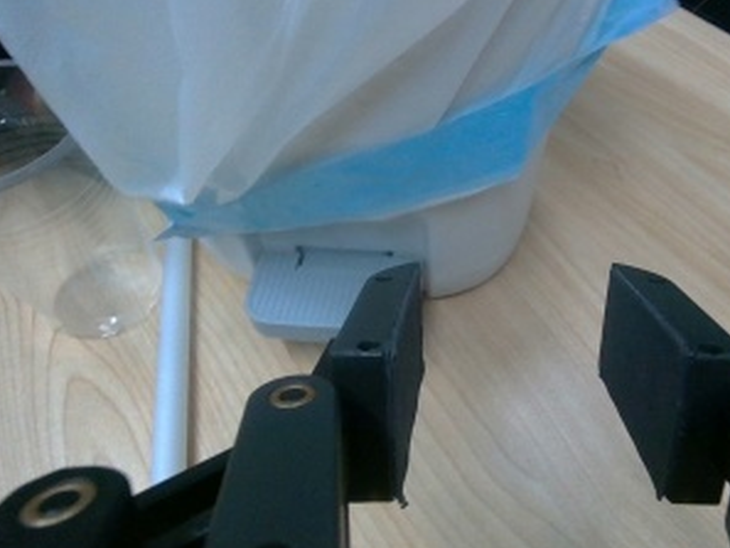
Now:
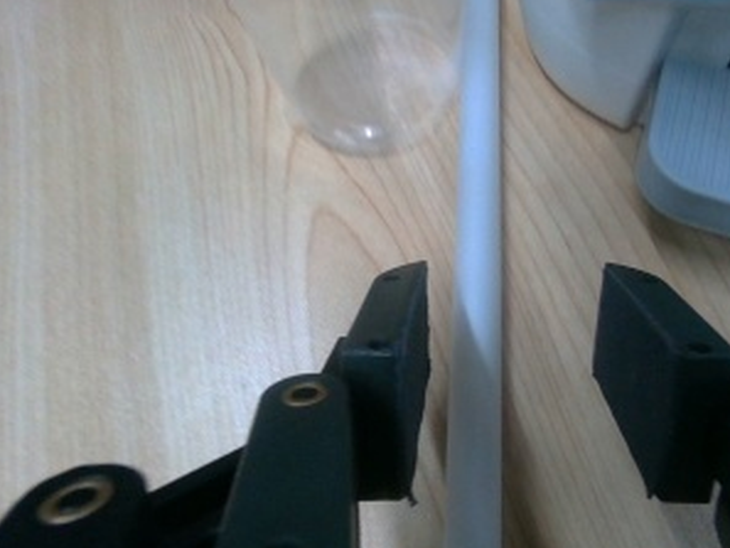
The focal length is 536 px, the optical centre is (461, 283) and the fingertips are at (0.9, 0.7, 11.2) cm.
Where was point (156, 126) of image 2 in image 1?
out of view
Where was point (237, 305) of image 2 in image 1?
[11, 452]
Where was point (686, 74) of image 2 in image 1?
[270, 258]
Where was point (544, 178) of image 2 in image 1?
[222, 327]
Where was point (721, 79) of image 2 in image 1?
[291, 257]
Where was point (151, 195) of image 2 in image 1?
out of view
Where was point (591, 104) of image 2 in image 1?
[245, 277]
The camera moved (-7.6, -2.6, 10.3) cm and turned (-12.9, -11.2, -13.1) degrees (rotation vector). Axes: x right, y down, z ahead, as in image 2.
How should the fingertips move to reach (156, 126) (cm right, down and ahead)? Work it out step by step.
Match in image 1: out of view, so can't triangulate
Depth ≈ 15.2 cm
Right of the camera = (x - centre x) × depth / focal length = (156 - 461) × 15.2 / 536 = -8.6 cm
Down from the camera = (y - centre y) × depth / focal length = (126 - 283) × 15.2 / 536 = -4.5 cm
Offset = (right, down, depth) - fingertips = (-8.6, -4.5, 15.2) - (0.9, 0.7, 11.2) = (-9.5, -5.2, 4.0) cm
Would closing now pinch that exact spot? no
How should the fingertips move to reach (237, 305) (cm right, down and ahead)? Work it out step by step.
Match in image 1: (11, 452)
Lens distortion: too large to triangulate
Depth ≈ 13.0 cm
Right of the camera = (x - centre x) × depth / focal length = (237 - 461) × 13.0 / 536 = -5.4 cm
Down from the camera = (y - centre y) × depth / focal length = (305 - 283) × 13.0 / 536 = 0.5 cm
Offset = (right, down, depth) - fingertips = (-5.4, 0.5, 13.0) - (0.9, 0.7, 11.2) = (-6.3, -0.2, 1.8) cm
Would closing now pinch that exact spot? no
